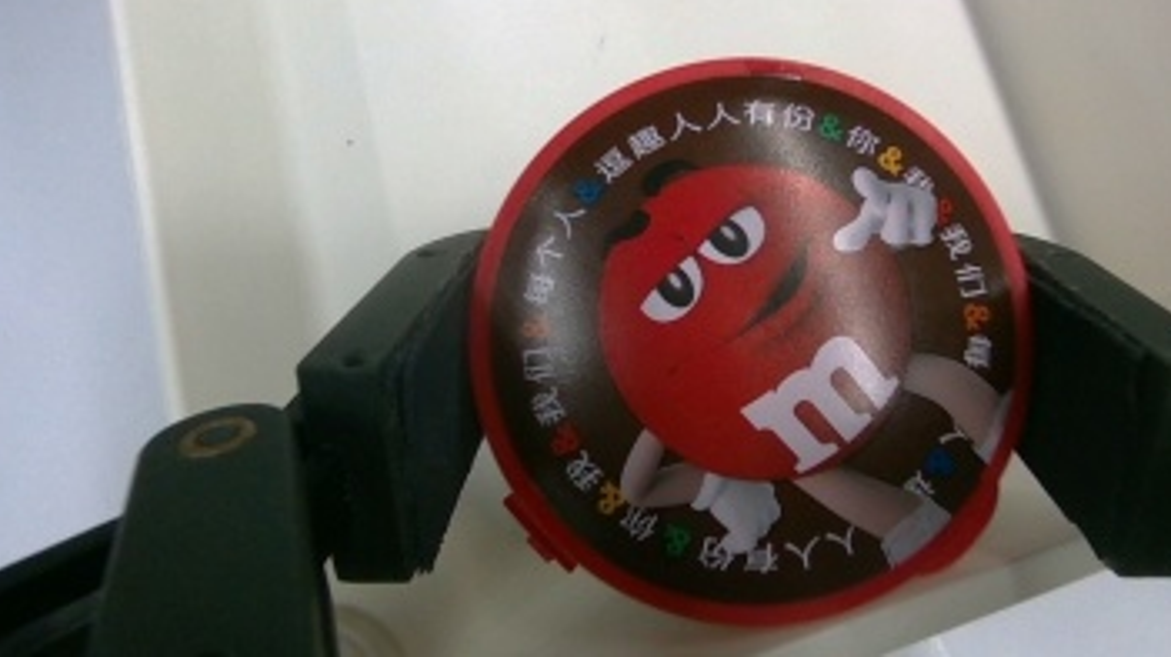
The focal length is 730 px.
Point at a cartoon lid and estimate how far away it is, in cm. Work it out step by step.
Location: (748, 315)
Opposite edges: (472, 341), (1025, 341)
Apparent span = 1025 − 472 = 553 px
Real span ≈ 5.8 cm
Depth = focal length × real span ÷ apparent span = 730 × 5.8 ÷ 553 = 7.7 cm
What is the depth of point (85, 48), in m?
0.162
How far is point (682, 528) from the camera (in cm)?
7.0
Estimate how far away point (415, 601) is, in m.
0.142
